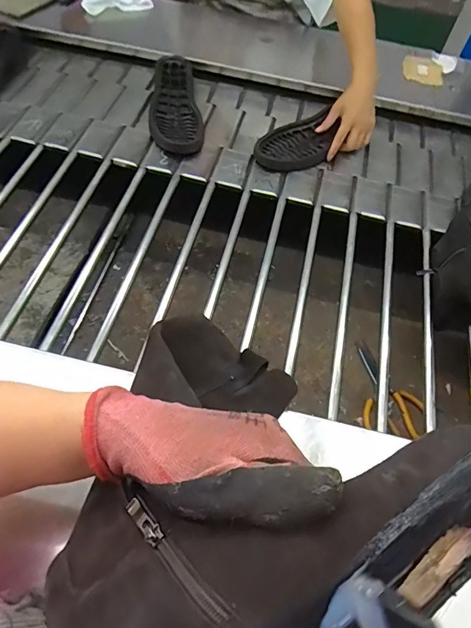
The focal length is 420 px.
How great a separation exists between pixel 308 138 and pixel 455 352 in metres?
0.500

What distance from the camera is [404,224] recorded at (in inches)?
28.09

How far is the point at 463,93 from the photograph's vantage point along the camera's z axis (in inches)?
69.90

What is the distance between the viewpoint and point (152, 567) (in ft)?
0.689

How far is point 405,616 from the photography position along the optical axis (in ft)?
0.464

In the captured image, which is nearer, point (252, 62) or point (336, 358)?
point (336, 358)

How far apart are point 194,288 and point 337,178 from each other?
0.337 metres

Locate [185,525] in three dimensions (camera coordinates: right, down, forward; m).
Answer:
(-0.026, 0.111, 0.218)

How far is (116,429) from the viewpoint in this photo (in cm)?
23.2

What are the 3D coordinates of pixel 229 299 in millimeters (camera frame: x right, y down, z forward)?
(-13, -29, 847)

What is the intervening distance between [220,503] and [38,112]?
2.668 feet

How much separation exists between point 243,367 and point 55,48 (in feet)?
2.608

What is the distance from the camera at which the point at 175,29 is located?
115.4cm

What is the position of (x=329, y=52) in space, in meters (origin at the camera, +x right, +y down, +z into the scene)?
(0.215, -0.601, 0.956)

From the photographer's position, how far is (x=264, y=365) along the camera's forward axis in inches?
19.73

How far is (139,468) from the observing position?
22.0 centimetres

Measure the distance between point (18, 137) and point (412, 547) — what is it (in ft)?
2.698

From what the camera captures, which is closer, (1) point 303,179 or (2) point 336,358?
(2) point 336,358

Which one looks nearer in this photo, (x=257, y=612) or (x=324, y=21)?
(x=257, y=612)

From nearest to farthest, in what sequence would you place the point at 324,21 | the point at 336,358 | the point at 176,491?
the point at 176,491, the point at 336,358, the point at 324,21

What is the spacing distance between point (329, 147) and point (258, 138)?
13.6 cm

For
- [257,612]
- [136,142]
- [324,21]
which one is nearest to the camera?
[257,612]

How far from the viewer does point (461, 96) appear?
1784 millimetres
